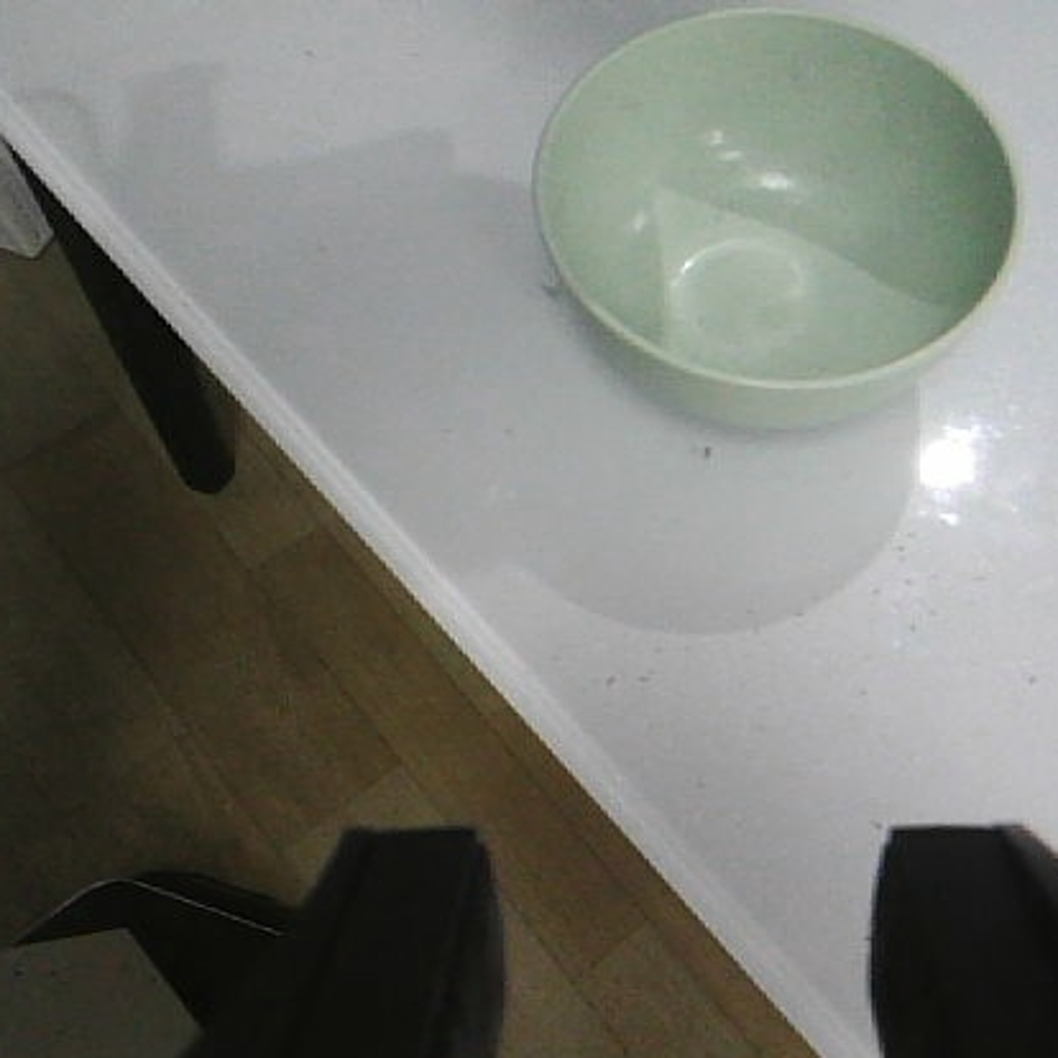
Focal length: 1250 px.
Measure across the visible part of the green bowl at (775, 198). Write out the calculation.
True size ≈ 12.9 cm
Opposite edges: (598, 64), (938, 347)
Apparent size = √((938 - 598)² + (347 - 64)²) = 442 px
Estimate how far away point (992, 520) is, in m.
0.372
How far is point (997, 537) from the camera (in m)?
0.369
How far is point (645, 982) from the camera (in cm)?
106.3
